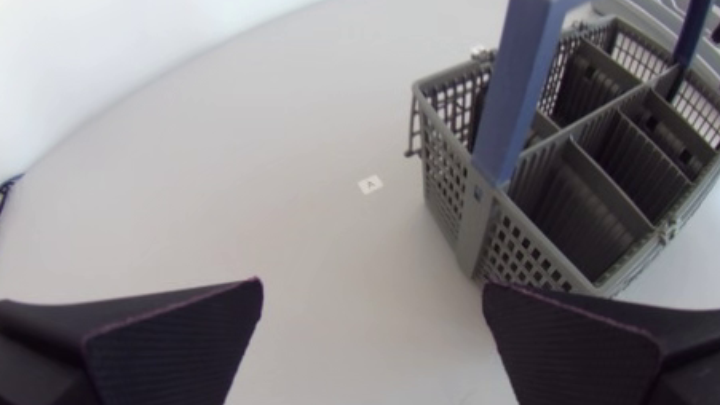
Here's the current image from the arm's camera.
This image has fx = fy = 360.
Input: Relative to the camera, is the spot at (423, 321) farther off than the small white marker at (371, 184)?
Output: No
Input: Estimate the distance from the camera to the spot at (583, 59). Use inches.
Output: 9.0 in
Input: Guess how far the spot at (197, 231) is from the lens. Use inches.
Output: 12.3 in
Input: Between the spot at (225, 8) and the spot at (334, 342), which is at greater depth?
Output: The spot at (225, 8)
Input: In the actual world, the small white marker at (371, 184) is how far from the spot at (216, 110) in inches?
Output: 9.0 in
Input: distance between the spot at (225, 8) and the spot at (197, 231) in inches?
Output: 14.6 in
Input: Measure the straight-line distance from the spot at (484, 27) to the spot at (423, 321). Use inches.
Output: 15.3 in
Input: distance camera the spot at (216, 110)
Use inches.
Output: 16.1 in
